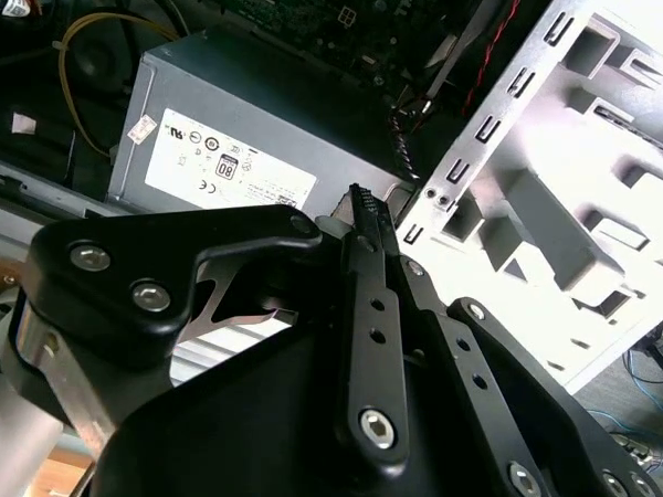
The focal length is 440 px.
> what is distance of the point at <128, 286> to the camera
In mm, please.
75 mm from the camera.
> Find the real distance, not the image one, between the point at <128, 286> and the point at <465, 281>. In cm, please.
Looks like 40.3 cm.
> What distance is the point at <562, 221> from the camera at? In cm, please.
29.9 cm or so.
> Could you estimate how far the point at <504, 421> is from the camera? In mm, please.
Depth: 77 mm.
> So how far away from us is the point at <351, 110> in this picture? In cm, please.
Estimated at 27.6 cm.
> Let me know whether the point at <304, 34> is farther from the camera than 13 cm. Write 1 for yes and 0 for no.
1
